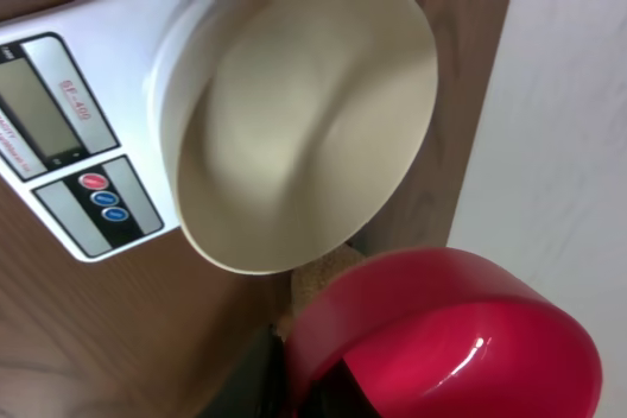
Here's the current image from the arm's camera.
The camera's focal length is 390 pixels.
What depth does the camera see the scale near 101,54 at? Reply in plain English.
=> Depth: 0.191 metres.
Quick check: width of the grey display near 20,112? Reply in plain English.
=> About 0.021 metres, judging by the image.
